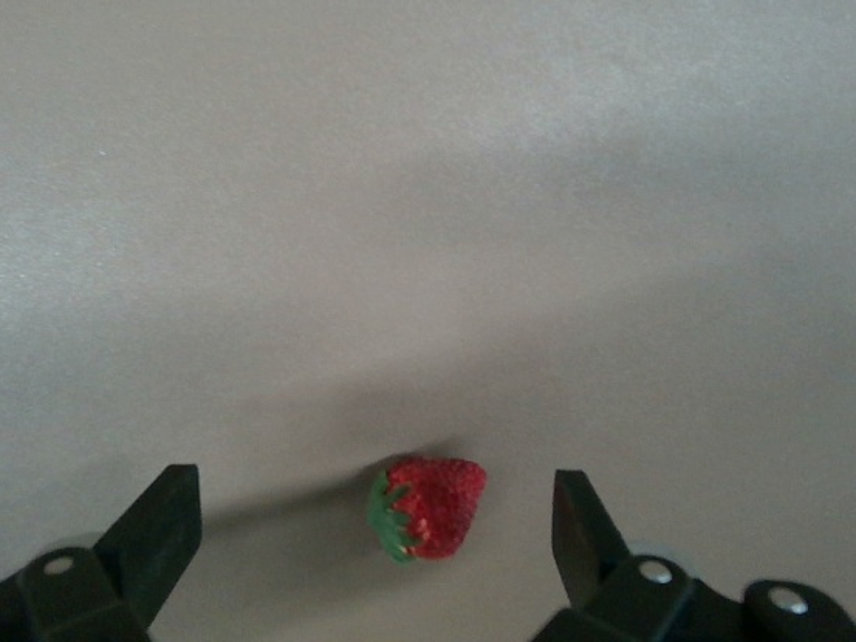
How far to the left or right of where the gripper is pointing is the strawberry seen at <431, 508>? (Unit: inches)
Right by 0.6 in.
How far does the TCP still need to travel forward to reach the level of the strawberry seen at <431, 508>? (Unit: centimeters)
1.3 cm.
